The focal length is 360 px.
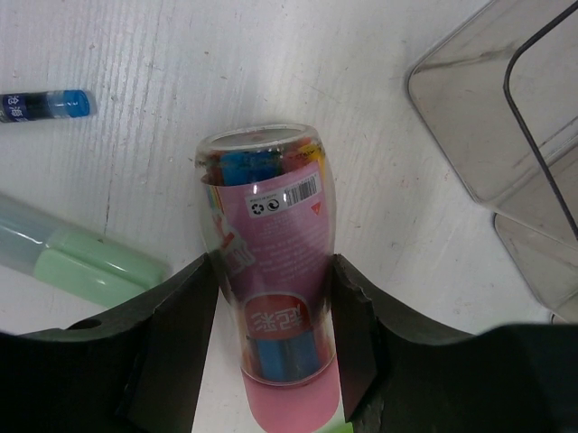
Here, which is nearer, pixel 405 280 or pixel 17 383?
pixel 17 383

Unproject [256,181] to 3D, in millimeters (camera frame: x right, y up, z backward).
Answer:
(-10, 12, -108)

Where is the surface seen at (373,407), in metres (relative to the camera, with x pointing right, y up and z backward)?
(0.016, -0.035, -0.066)

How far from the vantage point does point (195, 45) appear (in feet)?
0.426

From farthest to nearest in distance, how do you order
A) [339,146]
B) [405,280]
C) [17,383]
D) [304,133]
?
1. [405,280]
2. [339,146]
3. [304,133]
4. [17,383]

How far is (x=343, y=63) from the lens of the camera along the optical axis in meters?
0.140

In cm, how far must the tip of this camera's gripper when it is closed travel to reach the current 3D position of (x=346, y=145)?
5.8

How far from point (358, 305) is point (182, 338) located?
0.155ft

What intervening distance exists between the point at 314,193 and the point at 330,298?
0.150 feet

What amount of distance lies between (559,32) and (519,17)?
55mm

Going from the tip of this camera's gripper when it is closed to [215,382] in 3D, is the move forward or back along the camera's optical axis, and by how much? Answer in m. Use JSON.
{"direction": "forward", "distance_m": 0.032}

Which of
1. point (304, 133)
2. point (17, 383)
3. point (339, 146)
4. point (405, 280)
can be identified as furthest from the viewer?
point (405, 280)

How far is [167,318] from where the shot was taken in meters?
0.084

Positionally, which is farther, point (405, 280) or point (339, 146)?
point (405, 280)

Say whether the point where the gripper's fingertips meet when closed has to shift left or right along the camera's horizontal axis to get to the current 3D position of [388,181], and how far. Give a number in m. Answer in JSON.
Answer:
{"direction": "right", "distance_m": 0.051}

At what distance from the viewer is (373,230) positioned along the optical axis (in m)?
0.166

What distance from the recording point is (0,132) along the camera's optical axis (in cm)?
13.0

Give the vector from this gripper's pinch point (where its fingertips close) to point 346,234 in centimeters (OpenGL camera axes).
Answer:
(3.3, 1.1, -1.5)

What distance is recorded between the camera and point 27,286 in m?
0.150

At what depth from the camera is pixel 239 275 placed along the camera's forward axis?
0.398 ft

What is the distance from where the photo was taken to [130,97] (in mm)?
132

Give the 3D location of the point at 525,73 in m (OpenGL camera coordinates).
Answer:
(0.102, 0.064, -0.151)

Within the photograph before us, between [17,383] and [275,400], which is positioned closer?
[17,383]

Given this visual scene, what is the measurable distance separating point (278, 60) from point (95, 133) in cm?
7.6

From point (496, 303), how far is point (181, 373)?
0.173m

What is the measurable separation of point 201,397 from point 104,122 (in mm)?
141

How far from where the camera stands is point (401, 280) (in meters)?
0.178
